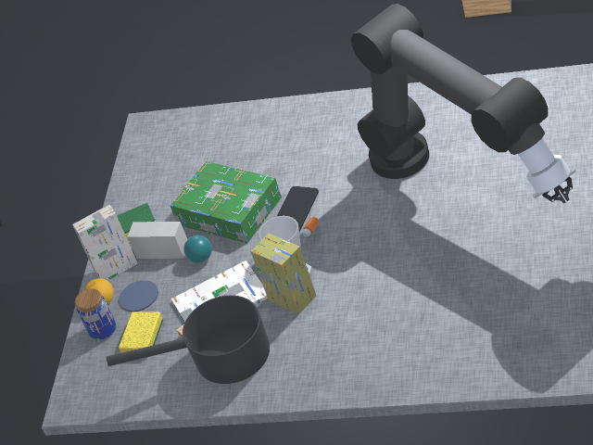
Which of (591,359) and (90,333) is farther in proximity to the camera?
(90,333)

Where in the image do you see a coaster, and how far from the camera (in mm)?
(138, 296), 3655 mm

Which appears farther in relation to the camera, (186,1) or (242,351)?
(186,1)

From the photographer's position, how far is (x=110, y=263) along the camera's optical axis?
369.7 cm

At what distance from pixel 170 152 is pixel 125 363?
2.233ft

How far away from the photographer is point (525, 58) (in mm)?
4938

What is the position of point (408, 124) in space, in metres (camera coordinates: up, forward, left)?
(0.222, 3.665, -0.254)

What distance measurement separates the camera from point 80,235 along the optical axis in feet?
11.841

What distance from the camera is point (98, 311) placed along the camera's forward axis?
3529 millimetres

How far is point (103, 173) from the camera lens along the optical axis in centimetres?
502.6

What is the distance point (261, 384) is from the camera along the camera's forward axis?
3.385m

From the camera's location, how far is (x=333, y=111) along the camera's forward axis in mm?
3960

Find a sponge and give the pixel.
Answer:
(141, 331)

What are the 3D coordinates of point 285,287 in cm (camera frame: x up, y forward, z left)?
(-14.0, 345.4, 2.3)

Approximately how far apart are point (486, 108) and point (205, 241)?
0.784m

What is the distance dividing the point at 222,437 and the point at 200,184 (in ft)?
2.444

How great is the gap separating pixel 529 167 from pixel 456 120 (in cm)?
57.6

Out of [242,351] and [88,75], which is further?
[88,75]

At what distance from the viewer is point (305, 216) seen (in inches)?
145.93
